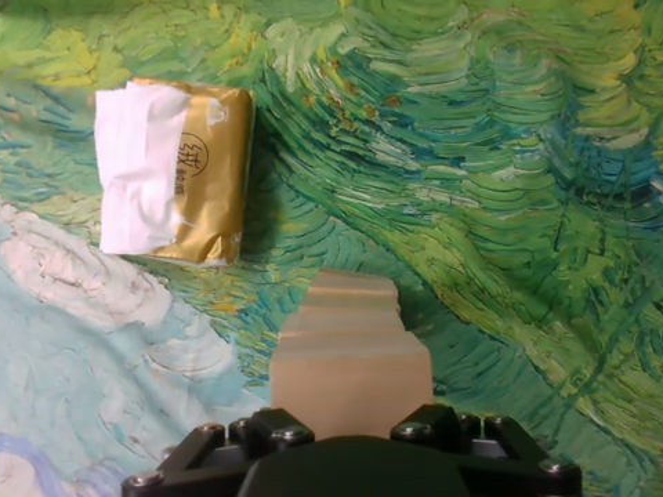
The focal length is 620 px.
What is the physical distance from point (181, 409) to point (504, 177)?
33.5cm

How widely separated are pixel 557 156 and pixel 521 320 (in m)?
0.142

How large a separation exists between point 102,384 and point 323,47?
337mm

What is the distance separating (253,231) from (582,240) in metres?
0.278

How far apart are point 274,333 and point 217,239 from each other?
102 millimetres

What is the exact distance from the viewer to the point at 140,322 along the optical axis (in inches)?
20.97

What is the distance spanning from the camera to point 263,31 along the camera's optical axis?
520 millimetres

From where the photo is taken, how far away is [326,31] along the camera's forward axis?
519mm

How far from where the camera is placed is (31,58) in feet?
1.718

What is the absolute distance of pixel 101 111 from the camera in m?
0.516

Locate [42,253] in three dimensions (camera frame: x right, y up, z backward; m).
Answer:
(-0.239, -0.004, -0.533)

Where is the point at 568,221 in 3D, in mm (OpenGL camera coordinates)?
(200, 23, -519)

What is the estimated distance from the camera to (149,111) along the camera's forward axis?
465 millimetres

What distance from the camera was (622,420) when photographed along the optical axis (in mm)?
523

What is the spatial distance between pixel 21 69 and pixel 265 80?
0.198m

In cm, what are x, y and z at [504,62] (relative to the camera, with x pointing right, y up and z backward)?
(14.5, 15.5, -51.4)

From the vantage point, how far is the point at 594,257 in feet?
1.703

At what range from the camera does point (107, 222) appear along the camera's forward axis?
0.483m
